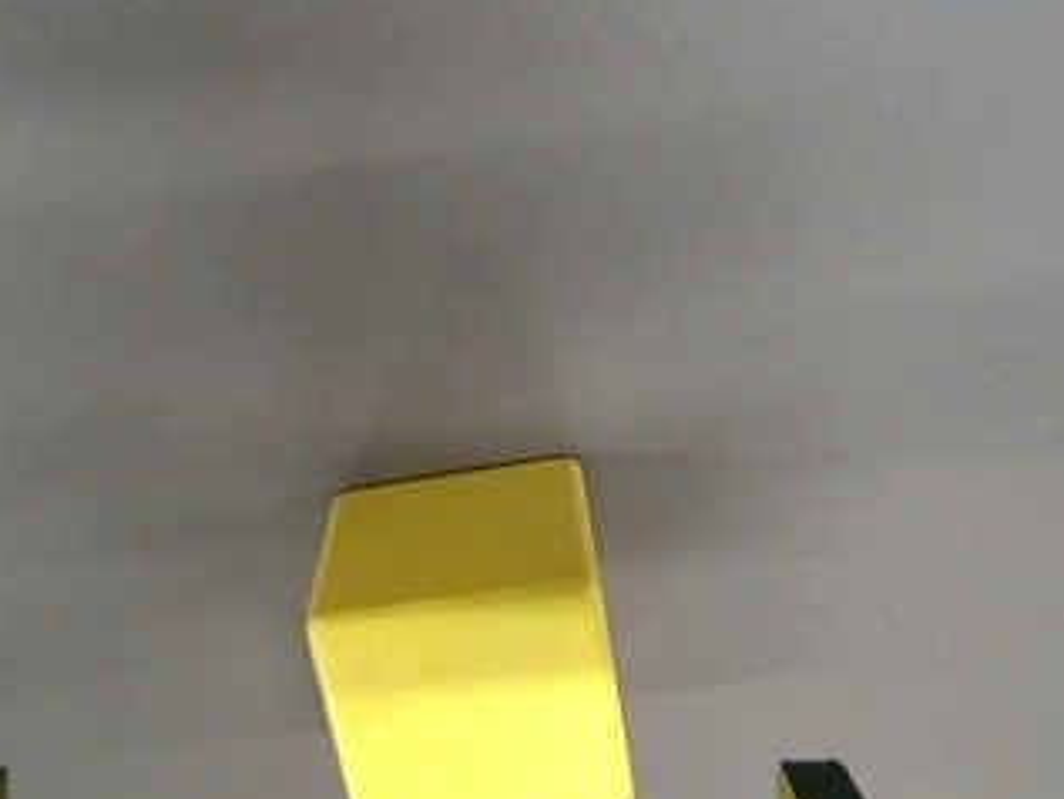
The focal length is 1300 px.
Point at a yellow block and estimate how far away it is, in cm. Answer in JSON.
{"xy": [468, 656], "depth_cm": 21.8}
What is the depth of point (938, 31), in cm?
22.9
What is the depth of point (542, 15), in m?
0.23
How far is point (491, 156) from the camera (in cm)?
23.8
